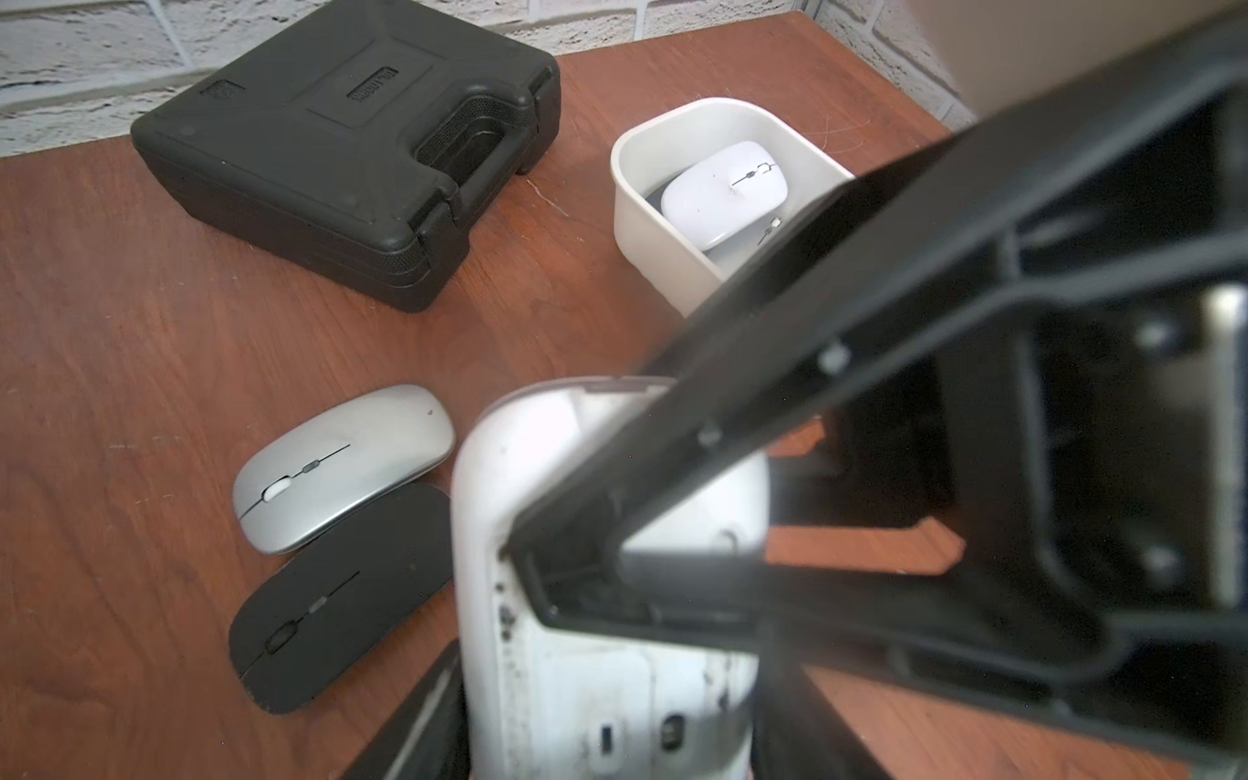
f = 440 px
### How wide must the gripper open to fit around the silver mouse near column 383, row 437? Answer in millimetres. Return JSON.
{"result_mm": 54}

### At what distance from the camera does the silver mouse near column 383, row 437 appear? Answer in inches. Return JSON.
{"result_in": 9.4}

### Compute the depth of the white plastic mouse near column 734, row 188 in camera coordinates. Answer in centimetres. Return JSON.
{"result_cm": 33.3}

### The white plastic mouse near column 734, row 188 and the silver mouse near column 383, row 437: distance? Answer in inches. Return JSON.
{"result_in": 11.5}

